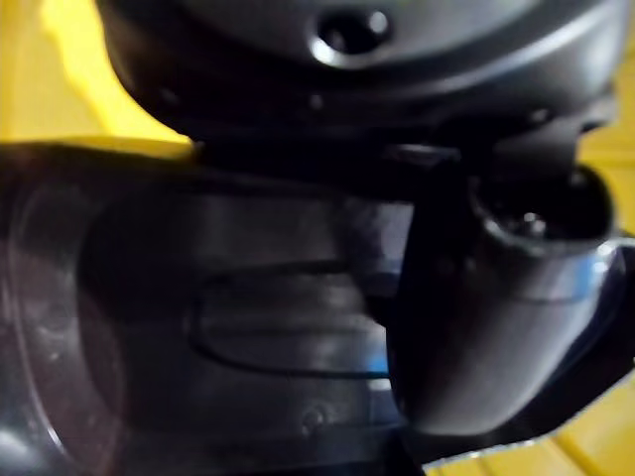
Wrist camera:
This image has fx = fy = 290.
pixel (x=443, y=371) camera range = 0.070m
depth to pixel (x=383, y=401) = 0.094m
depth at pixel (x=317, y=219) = 0.076m
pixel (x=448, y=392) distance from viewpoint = 0.071m
